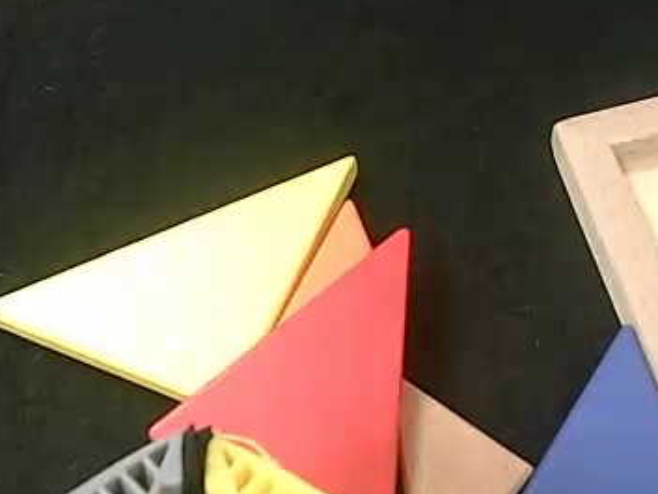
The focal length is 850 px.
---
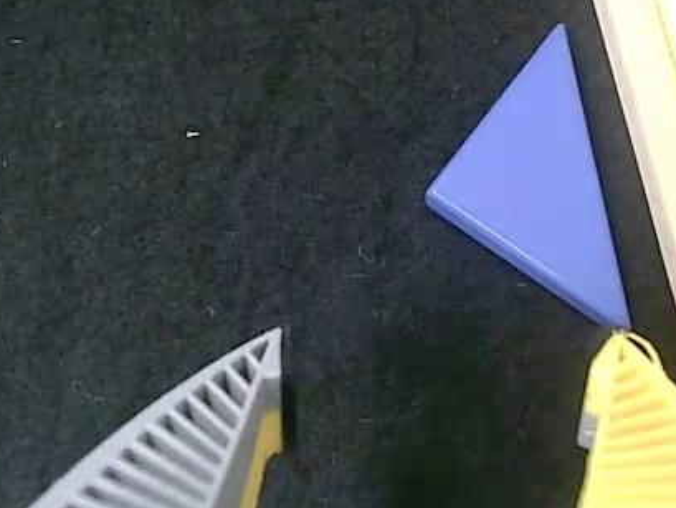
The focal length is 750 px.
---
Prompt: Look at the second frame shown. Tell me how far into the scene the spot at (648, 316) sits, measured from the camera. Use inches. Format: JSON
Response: {"value_in": 5.7}

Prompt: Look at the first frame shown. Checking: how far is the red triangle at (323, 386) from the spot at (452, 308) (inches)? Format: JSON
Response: {"value_in": 1.5}

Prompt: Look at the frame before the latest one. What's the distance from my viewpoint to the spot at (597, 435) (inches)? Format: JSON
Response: {"value_in": 6.3}

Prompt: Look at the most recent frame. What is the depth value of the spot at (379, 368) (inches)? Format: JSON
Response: {"value_in": 5.9}

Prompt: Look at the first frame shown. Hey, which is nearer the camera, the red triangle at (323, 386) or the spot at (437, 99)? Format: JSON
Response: {"value": "red triangle at (323, 386)"}

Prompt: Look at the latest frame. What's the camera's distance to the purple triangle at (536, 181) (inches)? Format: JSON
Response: {"value_in": 6.0}

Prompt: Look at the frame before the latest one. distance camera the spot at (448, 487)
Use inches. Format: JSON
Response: {"value_in": 6.2}

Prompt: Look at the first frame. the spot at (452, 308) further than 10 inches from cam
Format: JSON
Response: {"value": false}

